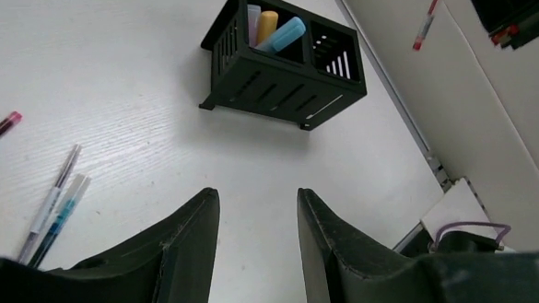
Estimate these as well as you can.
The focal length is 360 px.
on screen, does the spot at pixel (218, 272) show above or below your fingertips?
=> Below.
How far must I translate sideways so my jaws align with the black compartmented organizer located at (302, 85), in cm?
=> Right: 4.5 centimetres.
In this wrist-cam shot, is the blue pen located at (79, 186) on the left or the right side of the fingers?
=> Left.
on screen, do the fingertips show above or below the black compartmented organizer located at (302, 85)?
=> Below.
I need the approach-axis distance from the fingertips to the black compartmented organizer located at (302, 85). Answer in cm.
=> 26.9 centimetres.
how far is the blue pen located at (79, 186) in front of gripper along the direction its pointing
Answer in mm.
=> 133 millimetres.
